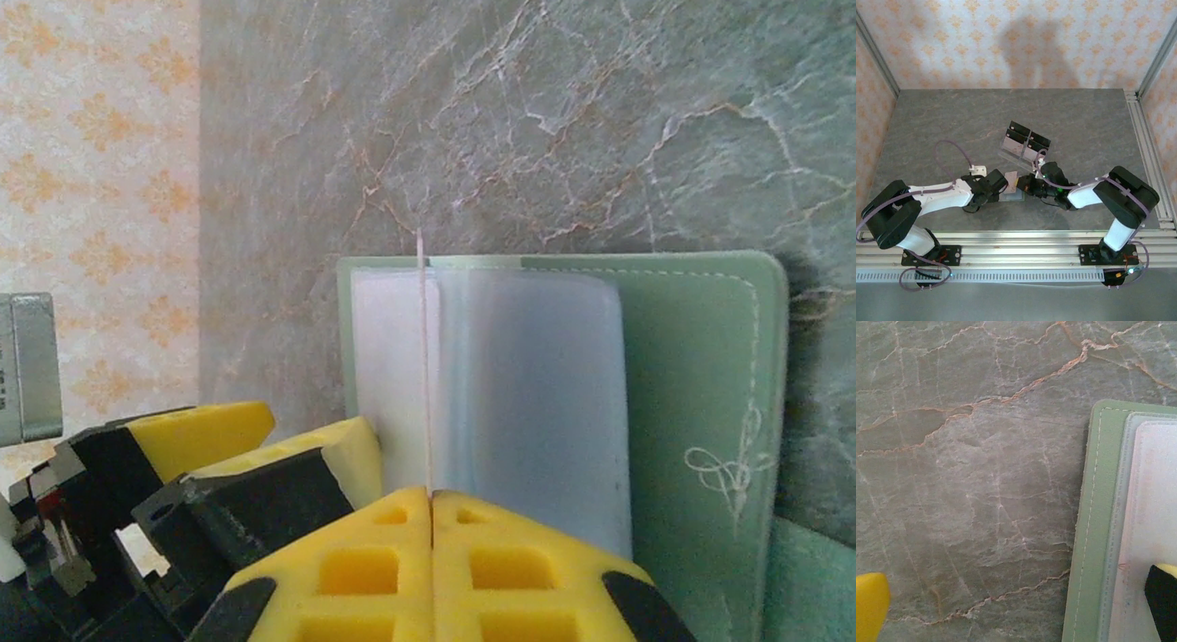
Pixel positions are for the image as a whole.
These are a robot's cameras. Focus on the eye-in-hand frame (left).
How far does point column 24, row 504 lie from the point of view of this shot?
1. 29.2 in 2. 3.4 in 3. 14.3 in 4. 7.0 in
4
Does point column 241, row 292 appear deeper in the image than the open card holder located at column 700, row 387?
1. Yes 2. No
1
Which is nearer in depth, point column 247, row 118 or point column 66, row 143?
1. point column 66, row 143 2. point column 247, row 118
2
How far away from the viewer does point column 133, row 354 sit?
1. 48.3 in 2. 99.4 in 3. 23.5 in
3
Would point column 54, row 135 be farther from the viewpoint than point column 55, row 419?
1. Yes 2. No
1
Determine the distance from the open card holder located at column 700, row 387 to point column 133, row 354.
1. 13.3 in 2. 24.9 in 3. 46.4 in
2
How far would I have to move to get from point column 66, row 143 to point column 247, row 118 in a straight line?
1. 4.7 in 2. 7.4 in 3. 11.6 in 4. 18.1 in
3
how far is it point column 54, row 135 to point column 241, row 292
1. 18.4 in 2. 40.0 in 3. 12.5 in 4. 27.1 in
3
